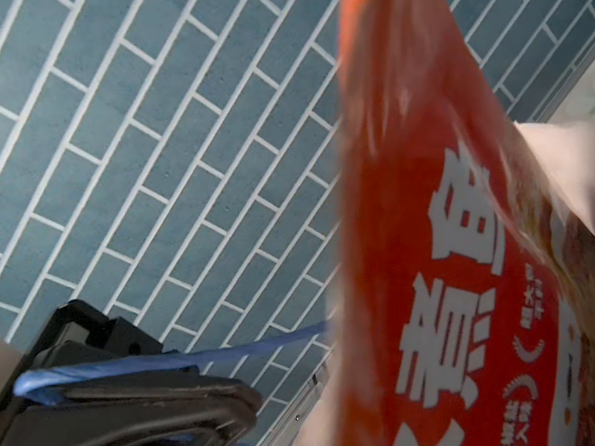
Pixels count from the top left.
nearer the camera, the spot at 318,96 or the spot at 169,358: The spot at 169,358
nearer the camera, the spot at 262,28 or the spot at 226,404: The spot at 226,404
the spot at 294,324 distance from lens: 27.1 inches
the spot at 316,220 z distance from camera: 24.5 inches
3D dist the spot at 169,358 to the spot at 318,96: 18.0 inches
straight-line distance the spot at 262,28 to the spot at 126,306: 14.9 inches
